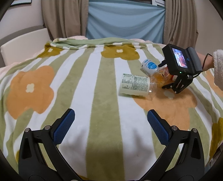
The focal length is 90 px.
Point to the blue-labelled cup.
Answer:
(149, 66)

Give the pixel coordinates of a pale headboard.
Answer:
(23, 41)

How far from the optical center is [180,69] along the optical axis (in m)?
0.137

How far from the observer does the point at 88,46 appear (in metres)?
0.554

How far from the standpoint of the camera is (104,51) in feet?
1.583

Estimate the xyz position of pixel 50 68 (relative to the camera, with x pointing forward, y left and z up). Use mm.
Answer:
(329, 288, 92)

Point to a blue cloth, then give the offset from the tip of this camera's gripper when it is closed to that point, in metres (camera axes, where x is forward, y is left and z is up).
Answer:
(125,19), offset (0.626, -0.162, 0.818)

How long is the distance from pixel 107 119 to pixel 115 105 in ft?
0.138

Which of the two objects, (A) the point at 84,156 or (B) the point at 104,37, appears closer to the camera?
(A) the point at 84,156

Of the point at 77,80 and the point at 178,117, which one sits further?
the point at 77,80

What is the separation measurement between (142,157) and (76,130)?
5.46 inches

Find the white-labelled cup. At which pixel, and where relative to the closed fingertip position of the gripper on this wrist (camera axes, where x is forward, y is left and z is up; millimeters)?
(135, 86), offset (73, -58, 38)

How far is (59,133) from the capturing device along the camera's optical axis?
0.214ft

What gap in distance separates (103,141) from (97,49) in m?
0.521

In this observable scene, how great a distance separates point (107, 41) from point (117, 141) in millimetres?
615

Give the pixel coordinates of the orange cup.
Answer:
(160,78)

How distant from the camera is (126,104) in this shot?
0.682 ft

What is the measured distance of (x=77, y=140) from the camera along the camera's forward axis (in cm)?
13.5

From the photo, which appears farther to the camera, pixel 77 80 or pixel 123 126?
pixel 77 80

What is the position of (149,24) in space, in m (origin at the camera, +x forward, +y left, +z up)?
(0.776, -0.468, 0.778)

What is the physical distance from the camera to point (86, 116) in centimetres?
17.9

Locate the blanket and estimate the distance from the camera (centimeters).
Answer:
(97, 83), 26.4 centimeters

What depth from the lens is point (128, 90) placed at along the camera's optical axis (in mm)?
213
